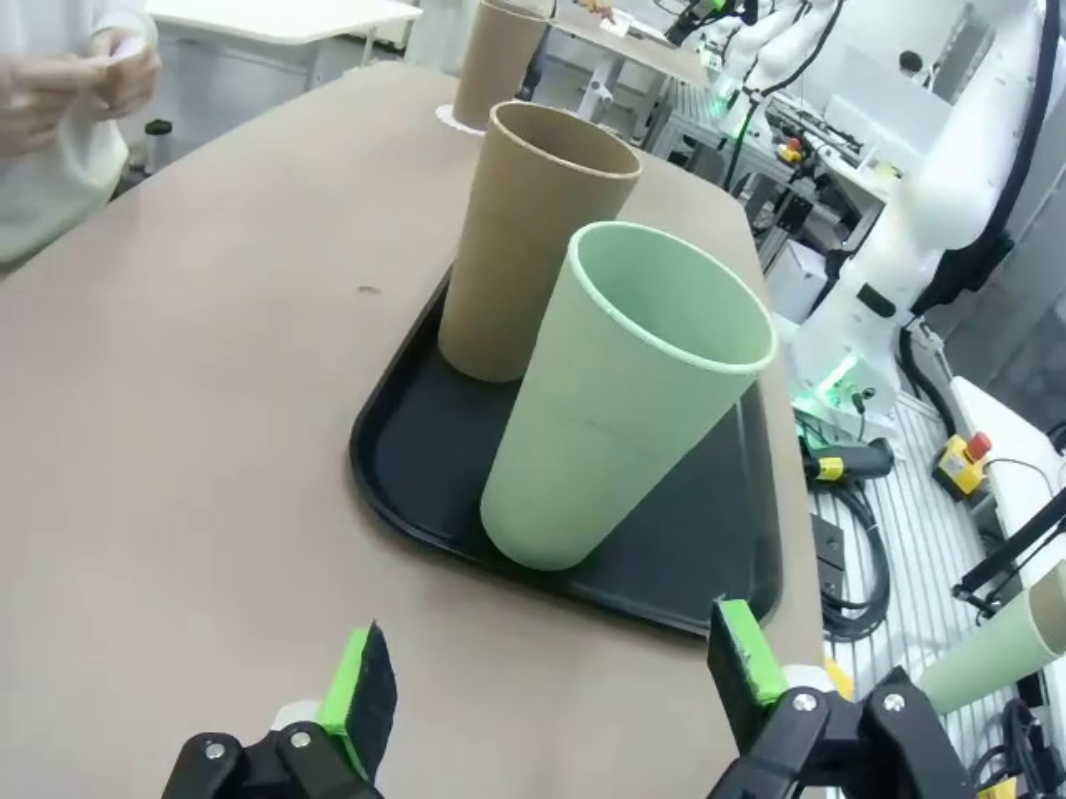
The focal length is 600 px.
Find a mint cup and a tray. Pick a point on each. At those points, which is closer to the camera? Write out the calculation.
Mint cup: pixel (630, 392), depth ≈ 19.9 cm
Tray: pixel (702, 541), depth ≈ 34.9 cm
Compare the depths: 19.9 < 34.9
Closer: mint cup
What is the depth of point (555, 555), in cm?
28.6
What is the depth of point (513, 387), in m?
0.388
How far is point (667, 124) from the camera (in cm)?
205.1
